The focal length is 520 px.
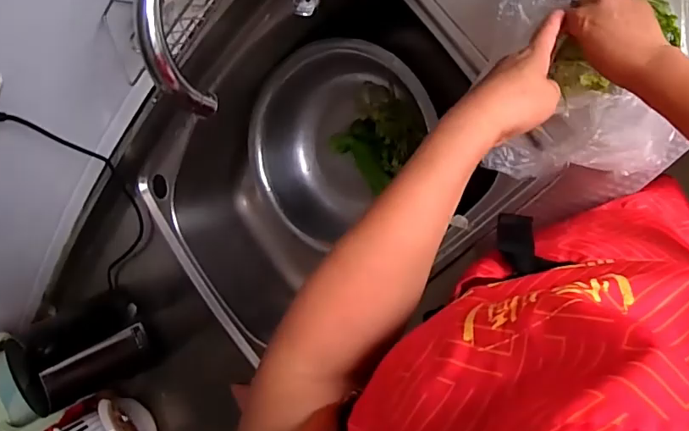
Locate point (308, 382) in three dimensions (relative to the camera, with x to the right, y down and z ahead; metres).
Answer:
(-0.028, 0.105, 0.321)

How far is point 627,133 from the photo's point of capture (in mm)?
431

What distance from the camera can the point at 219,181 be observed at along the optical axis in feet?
3.053

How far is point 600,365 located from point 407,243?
0.179 metres

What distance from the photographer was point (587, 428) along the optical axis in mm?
144

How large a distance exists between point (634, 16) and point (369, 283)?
1.036ft

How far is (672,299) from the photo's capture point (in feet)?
0.724

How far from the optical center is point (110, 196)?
874 mm

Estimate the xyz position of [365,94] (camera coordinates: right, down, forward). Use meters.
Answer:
(0.030, -0.188, 0.804)

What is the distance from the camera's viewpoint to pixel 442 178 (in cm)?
36.0

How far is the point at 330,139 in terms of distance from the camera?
844 millimetres

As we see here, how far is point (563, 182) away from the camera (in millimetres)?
518

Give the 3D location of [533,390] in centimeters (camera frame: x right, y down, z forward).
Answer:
(7.8, 7.9, 21.0)

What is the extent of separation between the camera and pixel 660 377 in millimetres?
156
